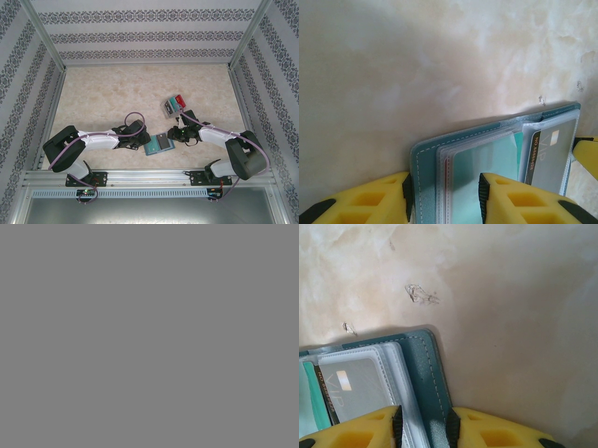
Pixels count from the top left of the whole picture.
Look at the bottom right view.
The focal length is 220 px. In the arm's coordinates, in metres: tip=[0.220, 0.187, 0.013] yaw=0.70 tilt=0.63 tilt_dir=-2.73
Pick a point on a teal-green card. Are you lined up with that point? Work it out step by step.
Teal-green card: at (314, 406)
Where the gripper would land if it went straight down: (430, 414)
Offset right in the image ≈ -0.082 m
Offset up in the image ≈ -0.023 m (measured parallel to the ground, though from here the point appears above the landing spot)
Image right, in the arm's axes = (cos(yaw), sin(yaw)) = (cos(0.70), sin(0.70)) = (0.765, 0.644)
Image up, in the arm's axes = (-sin(yaw), cos(yaw)) = (-0.644, 0.765)
Move = offset right · image right + offset up · image up = -0.082 · (0.765, 0.644) + (-0.023) · (-0.644, 0.765) = (-0.048, -0.070) m
Target = tip + move = (0.220, 0.187) + (-0.048, -0.070) = (0.172, 0.117) m
Distance to move = √((-0.048)² + (-0.070)²) = 0.085 m
Lined up (within 0.02 m)? 0.085 ≥ 0.02, so no
